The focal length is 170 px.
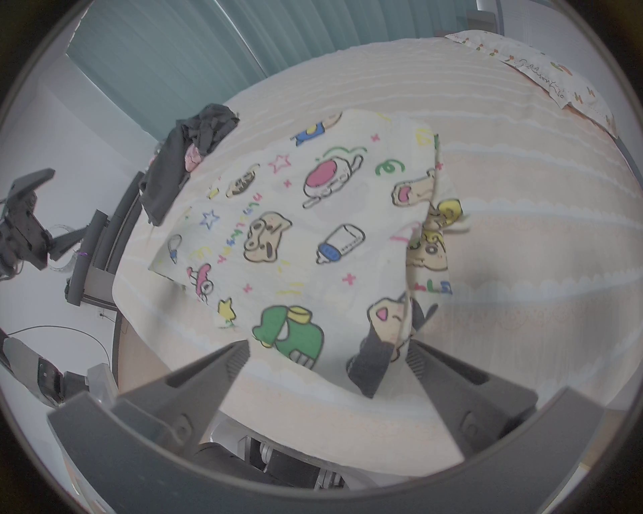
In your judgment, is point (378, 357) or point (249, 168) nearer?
point (378, 357)

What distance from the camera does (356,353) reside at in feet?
0.27

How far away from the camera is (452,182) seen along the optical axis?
0.12 meters

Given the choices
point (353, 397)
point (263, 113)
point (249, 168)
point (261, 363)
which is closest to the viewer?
point (353, 397)

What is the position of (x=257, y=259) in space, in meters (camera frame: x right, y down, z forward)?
(-0.055, 0.001, 0.144)

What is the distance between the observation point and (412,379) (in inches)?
3.51

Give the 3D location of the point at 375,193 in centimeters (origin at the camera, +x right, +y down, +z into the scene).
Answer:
(4.0, -4.8, 12.1)

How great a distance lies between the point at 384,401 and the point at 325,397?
1.64 inches

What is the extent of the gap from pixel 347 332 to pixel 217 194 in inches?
8.14

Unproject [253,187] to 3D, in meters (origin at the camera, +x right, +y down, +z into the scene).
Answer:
(-0.070, -0.072, 0.164)

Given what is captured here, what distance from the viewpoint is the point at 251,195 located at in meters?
0.16

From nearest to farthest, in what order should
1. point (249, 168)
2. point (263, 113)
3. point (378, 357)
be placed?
1. point (378, 357)
2. point (249, 168)
3. point (263, 113)

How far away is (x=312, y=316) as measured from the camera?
105mm

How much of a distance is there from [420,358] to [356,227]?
0.302ft

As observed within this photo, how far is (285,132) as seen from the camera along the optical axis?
0.868 ft

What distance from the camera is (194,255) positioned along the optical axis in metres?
0.15

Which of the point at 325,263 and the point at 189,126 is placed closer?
the point at 325,263

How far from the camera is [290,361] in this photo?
0.12m

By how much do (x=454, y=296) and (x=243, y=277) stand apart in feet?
0.53

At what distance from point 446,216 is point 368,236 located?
5.7 cm

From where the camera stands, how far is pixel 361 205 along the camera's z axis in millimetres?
125

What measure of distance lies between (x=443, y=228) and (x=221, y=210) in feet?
0.70

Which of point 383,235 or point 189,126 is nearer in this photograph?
point 383,235
